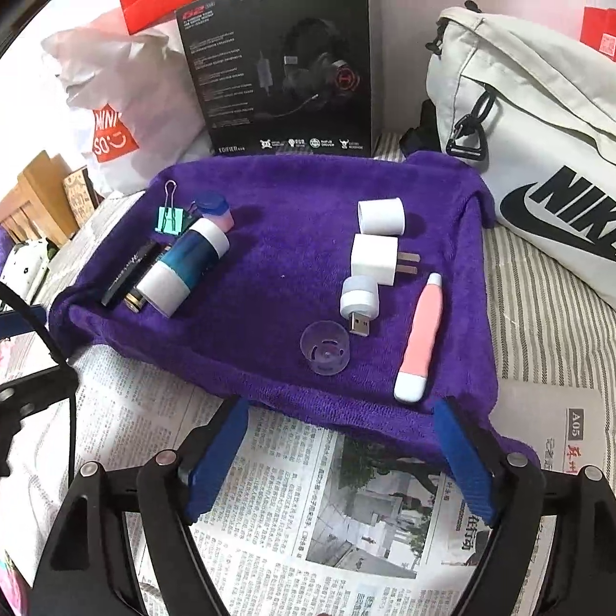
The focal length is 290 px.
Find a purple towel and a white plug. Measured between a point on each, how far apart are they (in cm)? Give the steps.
Purple towel: pixel (231, 339), depth ≈ 18.3 cm
White plug: pixel (376, 255), depth ≈ 17.6 cm
Difference across the image ≈ 10.8 cm
Depth difference = 18.3 - 17.6 = 0.7 cm
Total distance = √(difference across the image² + depth difference²) = √(10.8² + 0.7²) = 10.8 cm
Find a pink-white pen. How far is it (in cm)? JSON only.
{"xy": [412, 373], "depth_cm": 15.1}
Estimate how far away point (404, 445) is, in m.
0.129
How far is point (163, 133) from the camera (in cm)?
25.2
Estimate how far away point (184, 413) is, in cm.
16.3
